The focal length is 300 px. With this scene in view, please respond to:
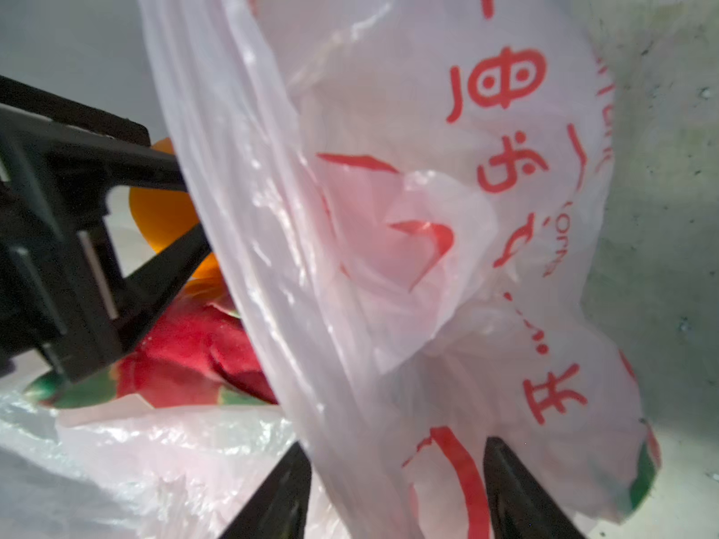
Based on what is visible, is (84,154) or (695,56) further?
(695,56)

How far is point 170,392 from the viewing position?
0.115 metres

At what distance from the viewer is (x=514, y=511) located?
65 mm

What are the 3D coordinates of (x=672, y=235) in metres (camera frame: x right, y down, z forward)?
(0.132, -0.014, 0.114)

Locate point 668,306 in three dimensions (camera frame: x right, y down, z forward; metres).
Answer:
(0.131, 0.014, 0.114)

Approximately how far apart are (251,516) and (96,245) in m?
0.082

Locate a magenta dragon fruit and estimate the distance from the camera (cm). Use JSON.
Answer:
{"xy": [188, 355], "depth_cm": 11.5}

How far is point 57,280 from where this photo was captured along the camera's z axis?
0.290ft

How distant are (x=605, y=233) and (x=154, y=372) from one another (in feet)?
0.622

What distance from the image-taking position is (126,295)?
0.110 metres

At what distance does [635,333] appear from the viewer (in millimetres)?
119

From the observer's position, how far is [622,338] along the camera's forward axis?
0.398 ft

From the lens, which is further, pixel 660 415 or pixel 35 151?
pixel 660 415

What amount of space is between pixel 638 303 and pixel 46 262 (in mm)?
203

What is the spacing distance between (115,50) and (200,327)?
0.294 metres

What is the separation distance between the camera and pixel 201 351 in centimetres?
11.4

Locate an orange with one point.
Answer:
(160, 214)

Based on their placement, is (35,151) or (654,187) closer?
(35,151)

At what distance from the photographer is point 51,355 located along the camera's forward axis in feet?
0.313
